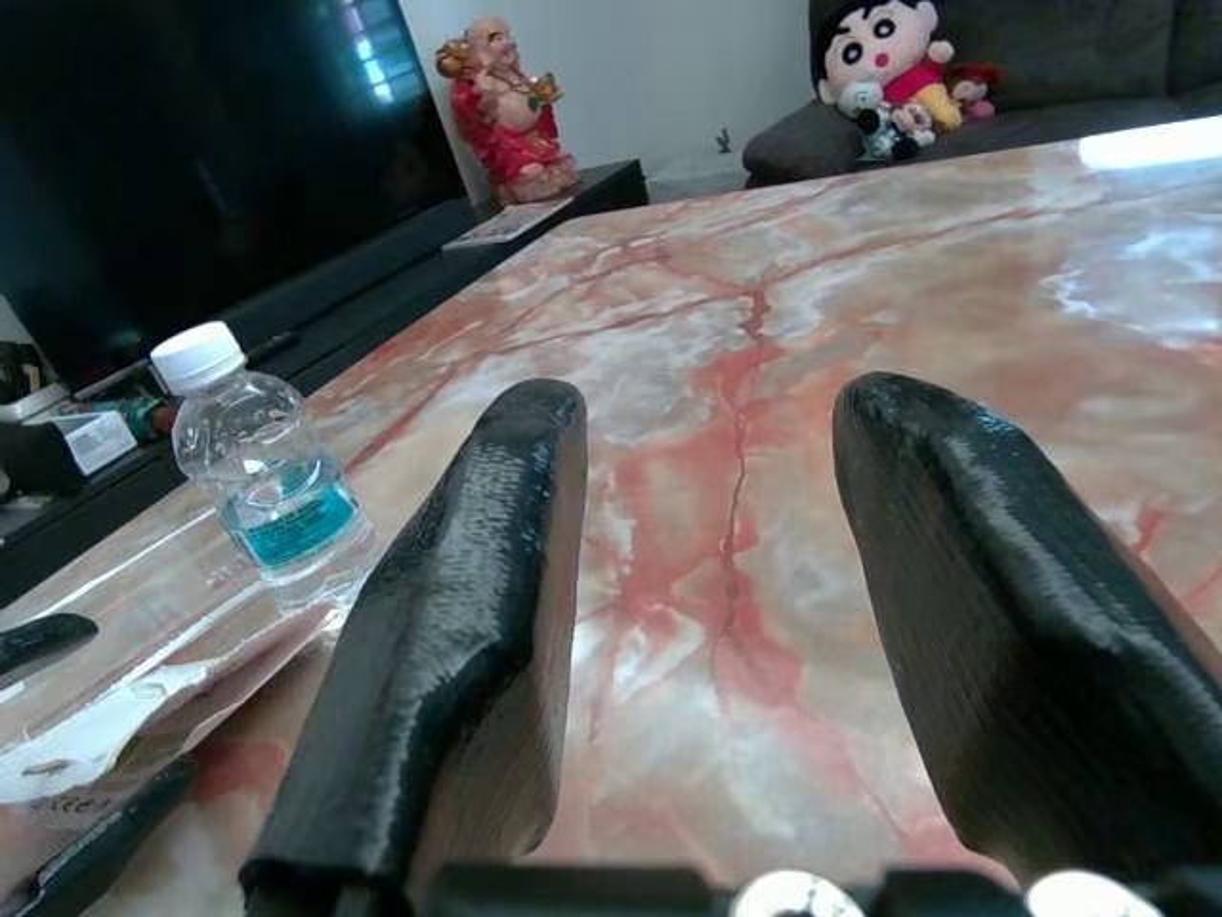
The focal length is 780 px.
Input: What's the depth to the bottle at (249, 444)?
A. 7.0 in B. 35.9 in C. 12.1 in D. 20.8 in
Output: C
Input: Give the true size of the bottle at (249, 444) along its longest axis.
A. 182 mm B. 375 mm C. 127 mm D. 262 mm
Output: C
